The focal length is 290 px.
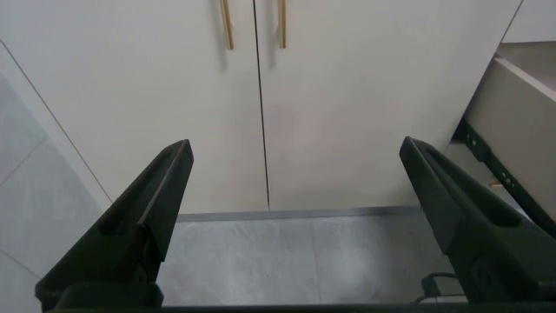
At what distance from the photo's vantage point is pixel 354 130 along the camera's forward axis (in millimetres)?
572

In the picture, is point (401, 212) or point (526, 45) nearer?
point (526, 45)

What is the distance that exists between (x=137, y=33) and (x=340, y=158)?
444 millimetres

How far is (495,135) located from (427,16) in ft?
0.82

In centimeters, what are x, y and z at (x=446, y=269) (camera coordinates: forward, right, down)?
(72.3, 43.9, 28.0)

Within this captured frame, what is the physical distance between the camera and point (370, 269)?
724mm

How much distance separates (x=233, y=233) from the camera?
801 millimetres

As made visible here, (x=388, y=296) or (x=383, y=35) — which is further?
(x=388, y=296)

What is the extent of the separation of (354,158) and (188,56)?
390 mm

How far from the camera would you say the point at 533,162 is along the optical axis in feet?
1.41

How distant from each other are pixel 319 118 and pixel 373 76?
12.3cm

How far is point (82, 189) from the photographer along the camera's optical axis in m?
0.64

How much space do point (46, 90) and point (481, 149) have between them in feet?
2.59

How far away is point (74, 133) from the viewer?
1.770ft

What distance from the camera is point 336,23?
1.407 feet

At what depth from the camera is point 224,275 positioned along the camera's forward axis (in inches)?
28.27

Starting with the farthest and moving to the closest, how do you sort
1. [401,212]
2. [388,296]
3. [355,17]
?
[401,212]
[388,296]
[355,17]

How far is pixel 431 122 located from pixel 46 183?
766 mm

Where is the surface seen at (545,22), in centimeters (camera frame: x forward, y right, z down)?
(44.4, 42.5, -21.8)

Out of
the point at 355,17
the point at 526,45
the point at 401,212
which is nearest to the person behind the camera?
the point at 355,17

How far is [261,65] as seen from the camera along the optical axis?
46.8 centimetres

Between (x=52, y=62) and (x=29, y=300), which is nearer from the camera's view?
(x=52, y=62)

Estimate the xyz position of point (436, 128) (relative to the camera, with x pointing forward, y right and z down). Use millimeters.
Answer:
(578, 329, -65)
